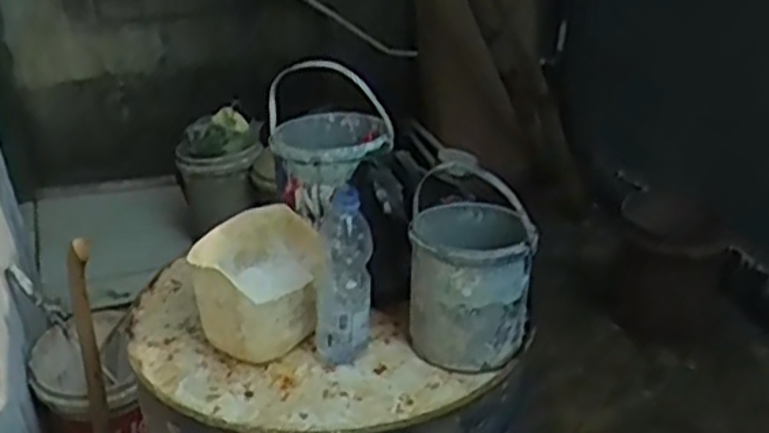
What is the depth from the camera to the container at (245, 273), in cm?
117.4
